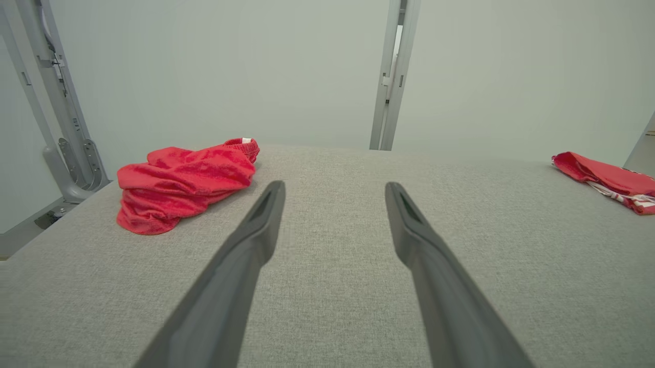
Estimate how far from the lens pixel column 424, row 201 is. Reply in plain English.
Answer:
Roughly 35.3 cm from the viewpoint.
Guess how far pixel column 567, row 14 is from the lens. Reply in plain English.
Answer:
I'd say 67.4 cm.
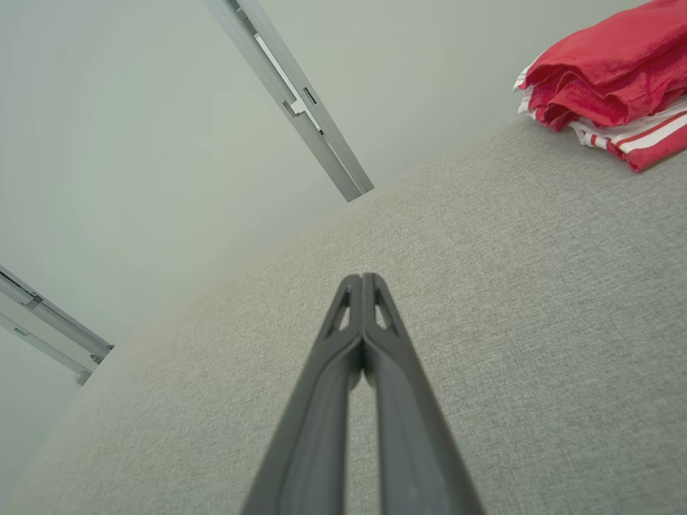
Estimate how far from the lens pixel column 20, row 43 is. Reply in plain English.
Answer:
Roughly 68.2 cm from the viewpoint.
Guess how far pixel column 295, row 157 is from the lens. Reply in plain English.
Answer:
I'd say 78.6 cm.
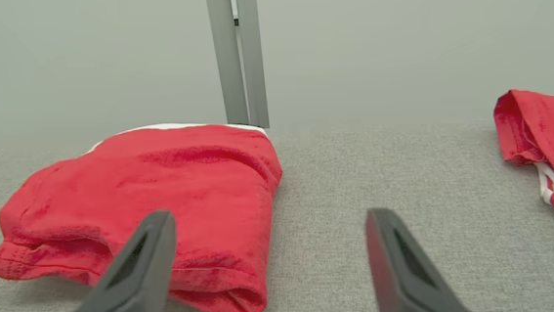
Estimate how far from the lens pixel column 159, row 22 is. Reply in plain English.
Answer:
Roughly 78.8 cm from the viewpoint.
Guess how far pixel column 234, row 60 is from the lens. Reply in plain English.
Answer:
I'd say 80.3 cm.
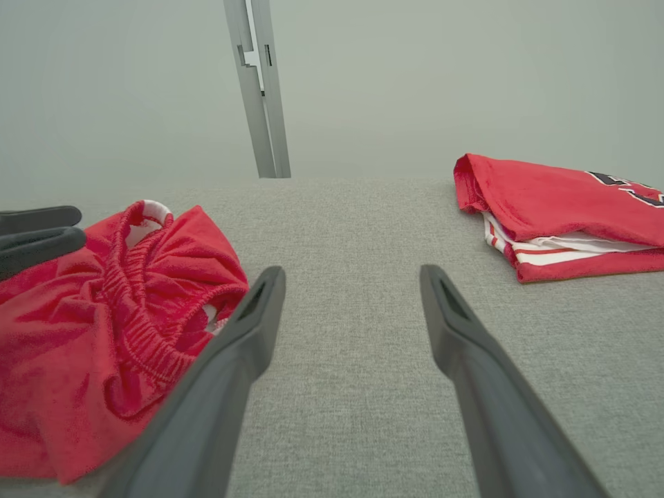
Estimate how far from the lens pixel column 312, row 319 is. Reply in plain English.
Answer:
Roughly 23.3 cm from the viewpoint.
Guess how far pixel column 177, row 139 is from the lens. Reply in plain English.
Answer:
I'd say 74.5 cm.
